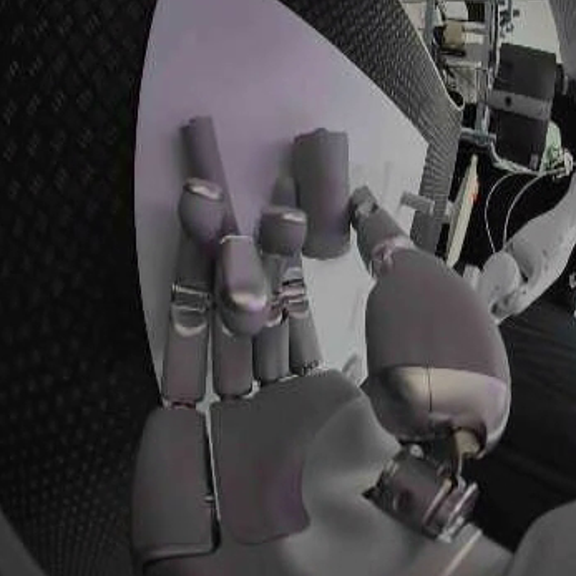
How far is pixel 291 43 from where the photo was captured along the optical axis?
0.318 feet

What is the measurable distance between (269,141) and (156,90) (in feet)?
0.213

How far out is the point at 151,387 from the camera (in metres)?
0.124

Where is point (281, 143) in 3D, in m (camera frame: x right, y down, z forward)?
(-0.005, -0.068, 0.121)

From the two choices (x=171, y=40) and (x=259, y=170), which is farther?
(x=259, y=170)

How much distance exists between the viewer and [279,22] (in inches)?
3.43

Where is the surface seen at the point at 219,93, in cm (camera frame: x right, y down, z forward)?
(-3.5, -7.2, 8.8)

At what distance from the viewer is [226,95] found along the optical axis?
0.090 meters

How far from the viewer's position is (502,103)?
572 millimetres

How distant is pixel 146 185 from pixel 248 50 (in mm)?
72

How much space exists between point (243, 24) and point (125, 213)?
0.092 meters

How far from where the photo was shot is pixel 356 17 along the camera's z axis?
11.4cm

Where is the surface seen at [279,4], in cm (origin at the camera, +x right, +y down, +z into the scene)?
(-1.0, -12.4, 8.2)

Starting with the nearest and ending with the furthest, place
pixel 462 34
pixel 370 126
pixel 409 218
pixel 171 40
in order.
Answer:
pixel 171 40, pixel 370 126, pixel 409 218, pixel 462 34

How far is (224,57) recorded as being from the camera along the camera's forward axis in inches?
3.19

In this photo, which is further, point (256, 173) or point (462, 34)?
point (462, 34)

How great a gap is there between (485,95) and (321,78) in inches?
47.54

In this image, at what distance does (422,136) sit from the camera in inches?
10.31

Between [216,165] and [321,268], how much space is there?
0.404 ft

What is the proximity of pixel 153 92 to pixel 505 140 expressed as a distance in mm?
1388

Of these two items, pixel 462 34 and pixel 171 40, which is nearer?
pixel 171 40

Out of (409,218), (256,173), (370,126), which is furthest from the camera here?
(409,218)

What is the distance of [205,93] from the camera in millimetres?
84
